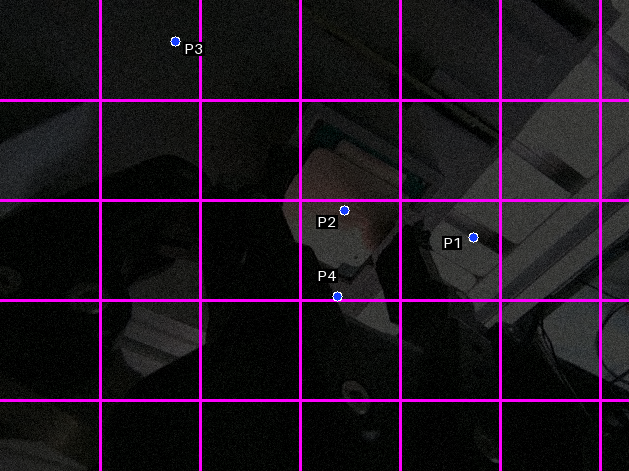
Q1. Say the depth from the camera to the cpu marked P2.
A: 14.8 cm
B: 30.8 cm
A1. A

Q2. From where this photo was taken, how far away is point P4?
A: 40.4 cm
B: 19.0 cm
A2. B

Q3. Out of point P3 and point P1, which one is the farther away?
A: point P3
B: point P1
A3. B

